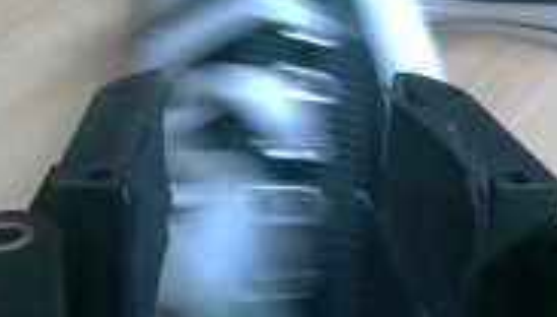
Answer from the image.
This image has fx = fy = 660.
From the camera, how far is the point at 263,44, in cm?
16 centimetres

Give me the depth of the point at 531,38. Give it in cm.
28 centimetres

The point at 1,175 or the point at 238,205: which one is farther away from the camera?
the point at 1,175

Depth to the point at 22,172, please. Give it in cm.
21 centimetres

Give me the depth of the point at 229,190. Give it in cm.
15 centimetres

